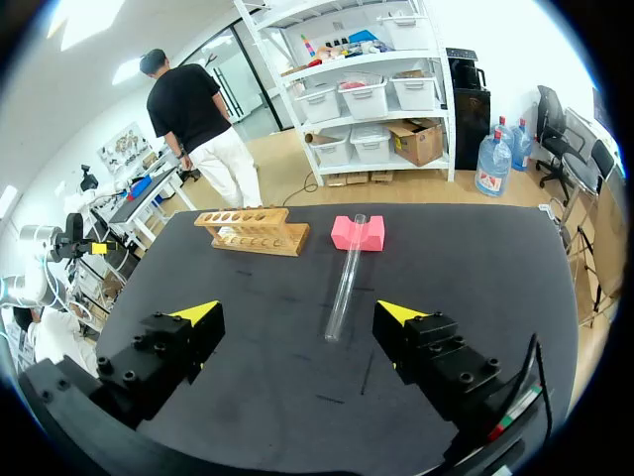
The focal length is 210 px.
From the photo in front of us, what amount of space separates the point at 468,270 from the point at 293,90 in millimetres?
3323

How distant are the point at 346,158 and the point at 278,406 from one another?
164.4 centimetres

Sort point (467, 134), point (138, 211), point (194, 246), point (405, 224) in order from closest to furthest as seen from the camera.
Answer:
point (405, 224)
point (194, 246)
point (467, 134)
point (138, 211)

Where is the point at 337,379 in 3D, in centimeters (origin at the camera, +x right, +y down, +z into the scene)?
(4.2, 18.6, 21.1)

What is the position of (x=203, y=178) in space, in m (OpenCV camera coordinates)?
(-1.814, -0.954, 3.405)

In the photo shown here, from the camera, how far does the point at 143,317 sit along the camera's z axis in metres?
0.397

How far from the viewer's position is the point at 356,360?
0.221 m

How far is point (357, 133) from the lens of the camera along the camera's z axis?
1.474 m

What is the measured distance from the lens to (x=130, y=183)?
1.486 meters

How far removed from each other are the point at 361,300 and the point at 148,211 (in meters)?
4.164

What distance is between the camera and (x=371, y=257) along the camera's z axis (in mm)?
317

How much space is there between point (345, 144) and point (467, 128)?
1001 mm

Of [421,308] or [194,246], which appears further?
[194,246]

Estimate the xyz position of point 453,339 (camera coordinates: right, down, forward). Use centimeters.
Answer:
(6.0, 4.4, 5.9)

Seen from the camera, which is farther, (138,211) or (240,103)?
(240,103)

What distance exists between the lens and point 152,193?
54.04 inches

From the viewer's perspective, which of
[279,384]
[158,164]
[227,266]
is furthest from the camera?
[158,164]

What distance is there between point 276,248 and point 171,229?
19.95 inches

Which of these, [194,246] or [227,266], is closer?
[227,266]

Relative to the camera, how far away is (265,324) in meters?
0.300

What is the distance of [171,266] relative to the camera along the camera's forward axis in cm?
49.7

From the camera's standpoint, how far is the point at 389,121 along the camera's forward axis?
1377mm

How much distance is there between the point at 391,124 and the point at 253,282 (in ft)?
4.938
